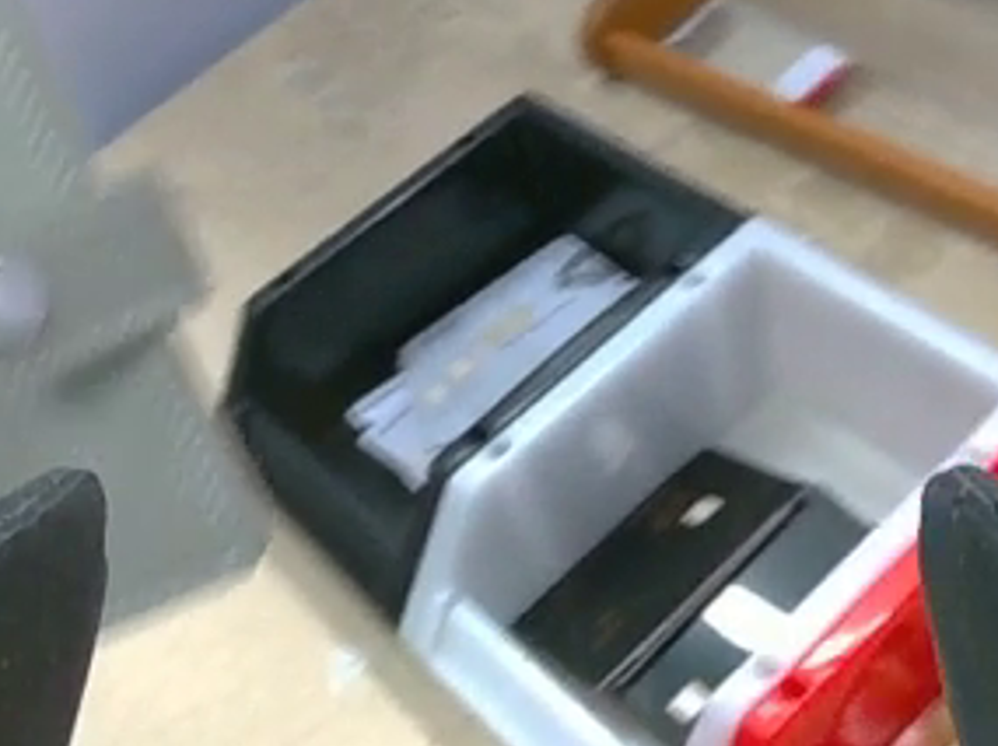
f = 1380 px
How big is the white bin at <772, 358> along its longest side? About 18.4 cm.
